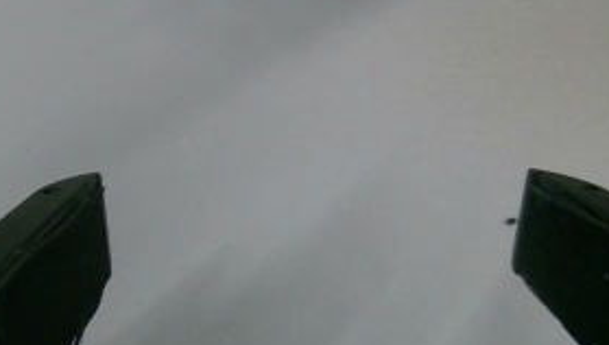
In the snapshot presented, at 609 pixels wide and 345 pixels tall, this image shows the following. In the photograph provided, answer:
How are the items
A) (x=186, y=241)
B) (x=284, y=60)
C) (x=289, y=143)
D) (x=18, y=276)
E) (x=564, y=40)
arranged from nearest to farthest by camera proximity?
(x=18, y=276) → (x=186, y=241) → (x=289, y=143) → (x=284, y=60) → (x=564, y=40)

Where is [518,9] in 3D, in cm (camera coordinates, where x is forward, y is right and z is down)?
(22.2, 9.6, -7.4)

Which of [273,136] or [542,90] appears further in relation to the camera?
[542,90]

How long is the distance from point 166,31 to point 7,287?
148 millimetres

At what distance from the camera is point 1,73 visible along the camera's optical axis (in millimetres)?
164

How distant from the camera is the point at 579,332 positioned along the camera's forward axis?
0.08 meters

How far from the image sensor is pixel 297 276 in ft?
0.45

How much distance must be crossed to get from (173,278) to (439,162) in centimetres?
9.6

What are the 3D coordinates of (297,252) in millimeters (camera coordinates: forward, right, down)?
(140, -2, 23)

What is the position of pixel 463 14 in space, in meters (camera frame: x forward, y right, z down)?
(0.216, 0.070, -0.070)

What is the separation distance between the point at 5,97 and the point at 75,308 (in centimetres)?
11.7

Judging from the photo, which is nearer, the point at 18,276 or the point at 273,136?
the point at 18,276

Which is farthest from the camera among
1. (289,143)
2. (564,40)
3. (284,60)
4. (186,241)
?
(564,40)

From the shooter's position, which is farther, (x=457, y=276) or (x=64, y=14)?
(x=64, y=14)

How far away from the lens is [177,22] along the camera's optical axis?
0.19 meters

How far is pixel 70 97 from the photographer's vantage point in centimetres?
16.2

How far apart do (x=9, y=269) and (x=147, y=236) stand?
0.08 meters

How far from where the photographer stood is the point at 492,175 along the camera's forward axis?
16.6 centimetres

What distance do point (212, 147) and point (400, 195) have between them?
6.4cm

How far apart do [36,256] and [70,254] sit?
10 mm

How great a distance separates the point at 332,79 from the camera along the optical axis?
18.3cm

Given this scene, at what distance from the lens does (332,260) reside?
0.14 m

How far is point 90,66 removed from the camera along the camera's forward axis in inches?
6.74
